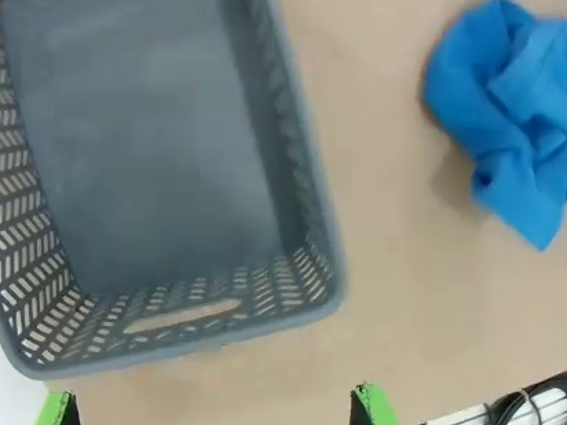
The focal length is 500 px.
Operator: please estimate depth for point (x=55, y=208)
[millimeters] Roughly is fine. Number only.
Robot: 383
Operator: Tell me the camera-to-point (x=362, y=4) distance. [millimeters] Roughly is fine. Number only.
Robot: 370
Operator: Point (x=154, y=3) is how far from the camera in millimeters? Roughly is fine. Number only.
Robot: 357
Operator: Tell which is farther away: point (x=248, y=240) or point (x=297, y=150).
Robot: point (x=248, y=240)
